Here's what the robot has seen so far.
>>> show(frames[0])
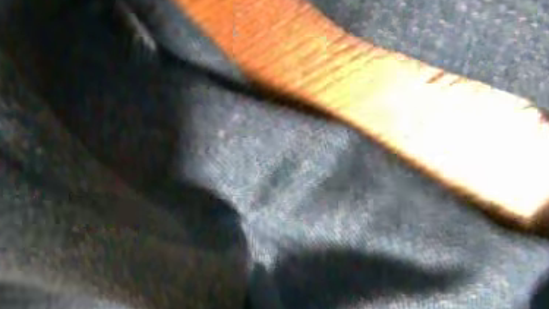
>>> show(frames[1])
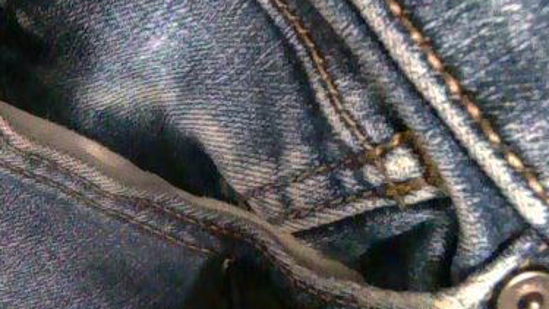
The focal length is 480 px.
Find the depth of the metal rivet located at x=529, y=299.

About 3.1 in.

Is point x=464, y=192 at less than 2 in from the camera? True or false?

false

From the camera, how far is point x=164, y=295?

Its depth is about 3.9 in.

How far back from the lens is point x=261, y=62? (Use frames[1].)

Looks like 3.3 in.

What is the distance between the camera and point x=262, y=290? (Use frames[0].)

Around 3.1 in.

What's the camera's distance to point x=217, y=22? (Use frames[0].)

Depth: 4.0 in.

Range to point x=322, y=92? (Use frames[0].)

Maybe 4.4 in.

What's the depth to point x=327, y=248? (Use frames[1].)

Its depth is about 3.5 in.

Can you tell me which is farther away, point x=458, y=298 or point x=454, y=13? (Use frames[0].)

Point x=458, y=298 is the more distant one.

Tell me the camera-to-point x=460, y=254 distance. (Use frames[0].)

About 5.2 in from the camera.

